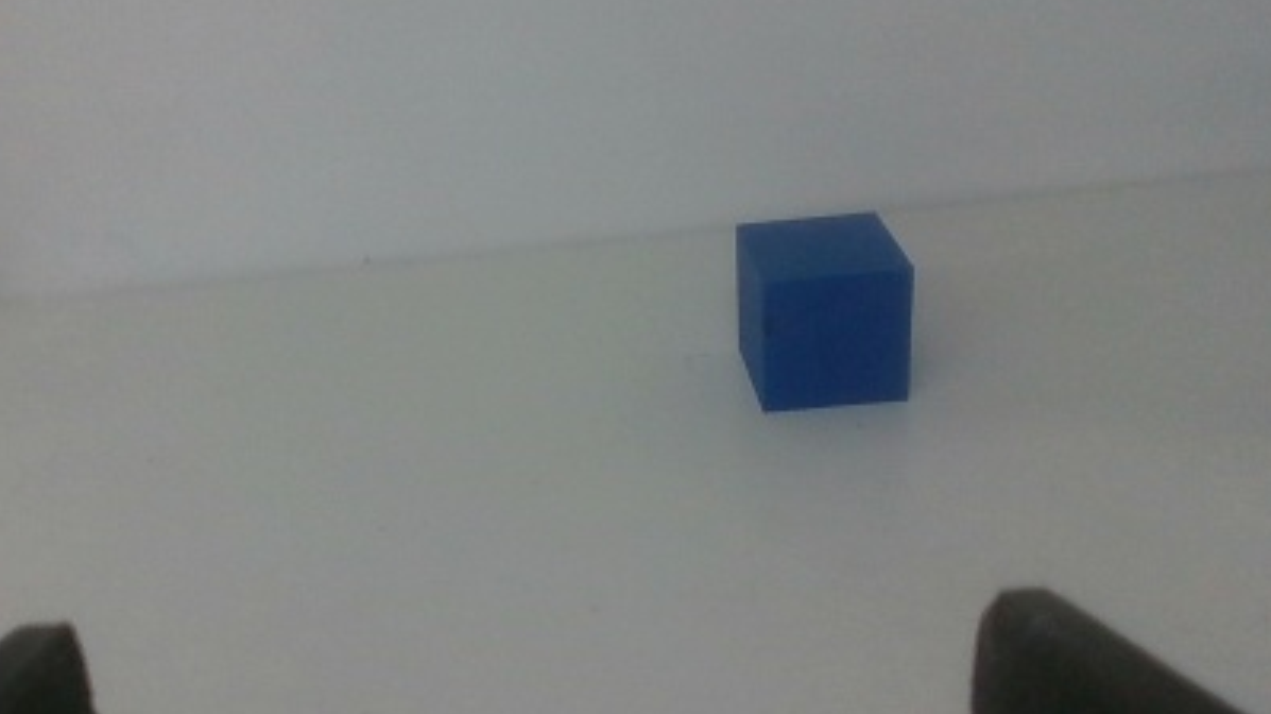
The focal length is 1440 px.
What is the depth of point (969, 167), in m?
0.634
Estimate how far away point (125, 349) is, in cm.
59.1
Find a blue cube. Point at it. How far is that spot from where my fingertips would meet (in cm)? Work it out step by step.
Where the fingertips would meet: pixel (560, 698), depth: about 11.9 cm
Blue cube: pixel (820, 310), depth: about 47.8 cm
Forward = object depth - fingertip depth = 47.8 - 11.9 = 35.9 cm
Right of the fingertips: about 9.7 cm
Down from the fingertips: about -4.2 cm
Straight-line distance = sqrt(forward^2 + right^2 + down^2) = sqrt(35.9^2 + 9.7^2 + (-4.2)^2) = 37.4 cm
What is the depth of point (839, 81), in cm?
61.3
